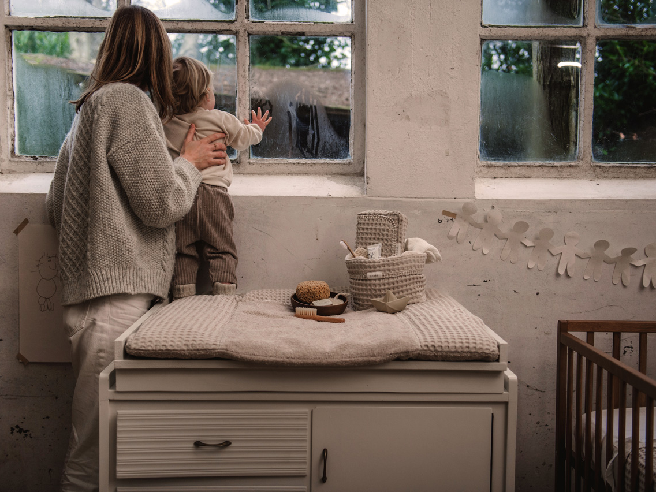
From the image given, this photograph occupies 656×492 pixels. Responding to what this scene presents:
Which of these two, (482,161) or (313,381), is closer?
(313,381)

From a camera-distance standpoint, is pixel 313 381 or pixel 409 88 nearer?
pixel 313 381

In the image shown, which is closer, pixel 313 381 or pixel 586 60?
pixel 313 381

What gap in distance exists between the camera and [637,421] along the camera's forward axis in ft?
3.67

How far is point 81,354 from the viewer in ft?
5.03

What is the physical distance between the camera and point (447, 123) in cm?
188

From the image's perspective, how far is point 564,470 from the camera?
5.00ft

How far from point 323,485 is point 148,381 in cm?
52

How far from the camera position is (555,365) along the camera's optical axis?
1989mm

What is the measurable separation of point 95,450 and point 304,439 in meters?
0.70

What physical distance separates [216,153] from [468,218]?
3.20ft

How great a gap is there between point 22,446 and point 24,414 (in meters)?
0.13

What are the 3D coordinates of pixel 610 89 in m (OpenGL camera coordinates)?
(1.19, 0.66, -2.07)

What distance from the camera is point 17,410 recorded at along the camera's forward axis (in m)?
2.00

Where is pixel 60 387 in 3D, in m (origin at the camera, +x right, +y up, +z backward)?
(-1.05, -0.56, -1.99)

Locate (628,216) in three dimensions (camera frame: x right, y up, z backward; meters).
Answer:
(1.18, 0.12, -1.92)

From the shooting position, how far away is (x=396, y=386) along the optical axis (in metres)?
1.25

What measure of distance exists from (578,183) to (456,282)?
676 millimetres

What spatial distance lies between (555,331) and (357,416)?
3.63 ft

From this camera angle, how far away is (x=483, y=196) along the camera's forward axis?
1.93 meters

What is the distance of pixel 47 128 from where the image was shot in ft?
6.83
